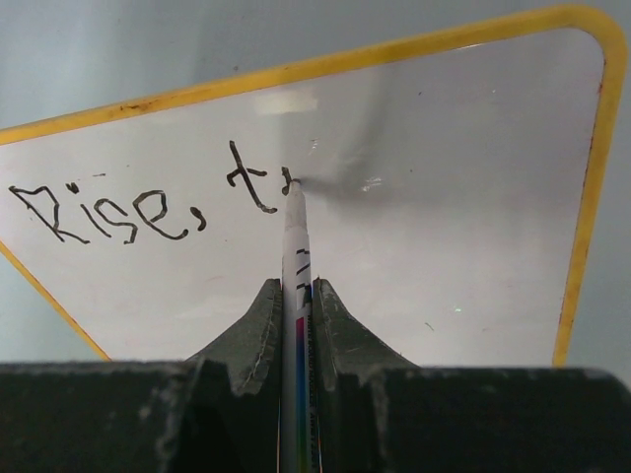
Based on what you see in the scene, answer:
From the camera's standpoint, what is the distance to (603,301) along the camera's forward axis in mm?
264

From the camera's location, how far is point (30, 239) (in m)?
0.23

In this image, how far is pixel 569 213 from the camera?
0.17 m

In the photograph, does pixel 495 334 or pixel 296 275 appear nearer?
pixel 296 275

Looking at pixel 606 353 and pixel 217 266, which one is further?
pixel 606 353

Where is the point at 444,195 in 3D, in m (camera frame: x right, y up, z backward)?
(0.051, 0.016, -0.169)

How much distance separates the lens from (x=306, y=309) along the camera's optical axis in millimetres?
121

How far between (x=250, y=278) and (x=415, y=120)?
0.12 m

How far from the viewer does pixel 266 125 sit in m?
0.16

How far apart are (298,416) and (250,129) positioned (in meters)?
0.11

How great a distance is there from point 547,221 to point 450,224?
37mm

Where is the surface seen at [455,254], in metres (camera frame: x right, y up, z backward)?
(0.061, -0.008, -0.188)

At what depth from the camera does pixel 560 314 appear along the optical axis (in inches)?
7.96

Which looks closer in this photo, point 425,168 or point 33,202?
point 425,168

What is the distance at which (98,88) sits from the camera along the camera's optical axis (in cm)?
40.0

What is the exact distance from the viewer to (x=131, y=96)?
388 mm

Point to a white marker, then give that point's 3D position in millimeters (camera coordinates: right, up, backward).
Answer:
[296, 232], at (-7, 2, -154)

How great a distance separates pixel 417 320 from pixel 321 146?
0.11m
